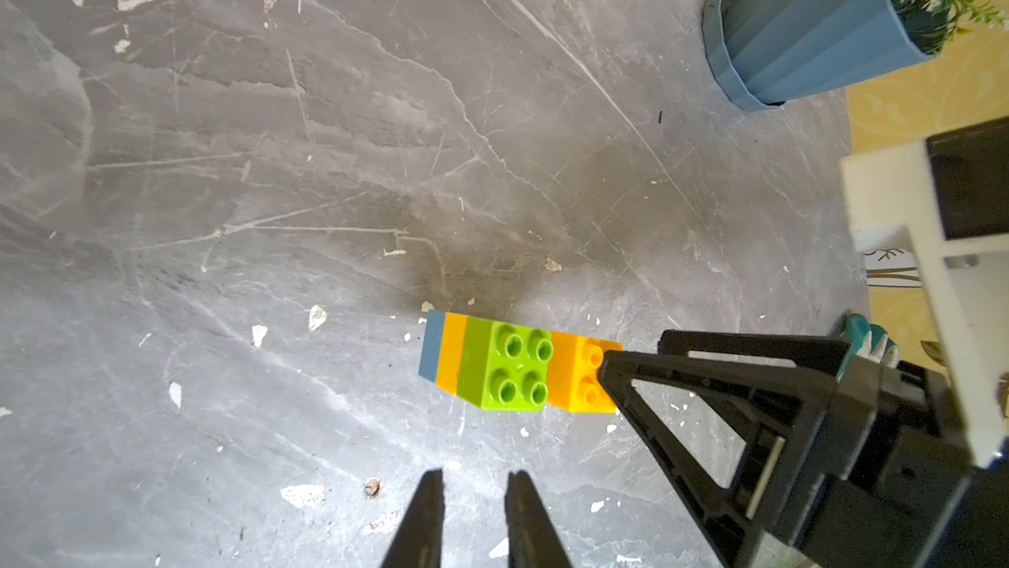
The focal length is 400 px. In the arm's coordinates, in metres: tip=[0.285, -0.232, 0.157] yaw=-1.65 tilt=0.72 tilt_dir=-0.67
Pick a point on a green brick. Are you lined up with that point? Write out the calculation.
Green brick: at (507, 372)
Where the gripper would land if lowered vertically: (356, 389)
Offset right in the image ≈ 0.050 m
Offset up in the image ≈ 0.017 m
Image right, in the arm's axes = (cos(yaw), sin(yaw)) = (cos(-1.65), sin(-1.65)) = (-0.079, -0.997)
Image up, in the arm's axes = (-sin(yaw), cos(yaw)) = (0.997, -0.079)
Move = offset right × image right + offset up × image up = 0.050 × (-0.079, -0.997) + 0.017 × (0.997, -0.079) = (0.013, -0.051) m
Goal = tip + move = (0.285, -0.232) + (0.013, -0.051) = (0.298, -0.283) m
Distance to move = √(0.013² + (-0.051)²) = 0.053 m
Lined up (within 0.02 m)? 0.053 ≥ 0.02, so no
